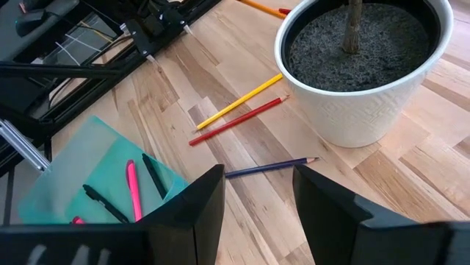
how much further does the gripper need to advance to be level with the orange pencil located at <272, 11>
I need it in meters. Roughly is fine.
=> 0.42 m
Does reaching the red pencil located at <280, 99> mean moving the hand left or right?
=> Right
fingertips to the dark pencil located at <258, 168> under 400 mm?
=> Yep
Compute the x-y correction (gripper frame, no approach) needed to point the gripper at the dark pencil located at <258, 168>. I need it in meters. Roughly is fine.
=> Right 0.02 m; down 0.10 m
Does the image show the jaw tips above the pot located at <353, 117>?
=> Nope
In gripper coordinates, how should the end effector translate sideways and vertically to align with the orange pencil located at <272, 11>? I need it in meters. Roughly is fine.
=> Right 0.05 m; up 0.12 m
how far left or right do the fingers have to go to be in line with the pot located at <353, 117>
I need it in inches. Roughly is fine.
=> Right 3 in
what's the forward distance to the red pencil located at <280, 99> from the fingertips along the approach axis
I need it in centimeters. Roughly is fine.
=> 26 cm
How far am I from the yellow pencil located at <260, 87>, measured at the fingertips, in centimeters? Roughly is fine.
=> 29 cm
